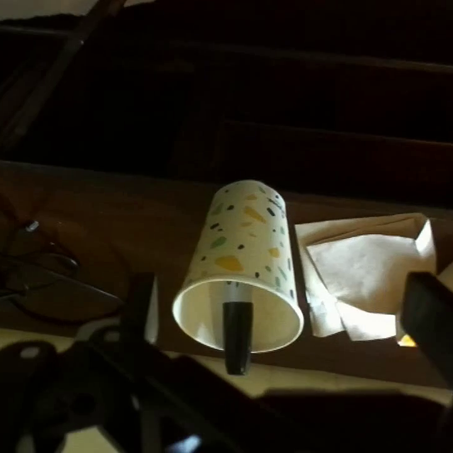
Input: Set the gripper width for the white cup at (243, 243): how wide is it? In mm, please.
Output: 77
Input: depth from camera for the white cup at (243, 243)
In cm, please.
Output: 30.5
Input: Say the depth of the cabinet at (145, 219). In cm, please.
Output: 42.0
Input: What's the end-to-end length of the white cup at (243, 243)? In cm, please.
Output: 13.7
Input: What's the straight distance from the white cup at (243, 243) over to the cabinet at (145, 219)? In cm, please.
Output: 14.0
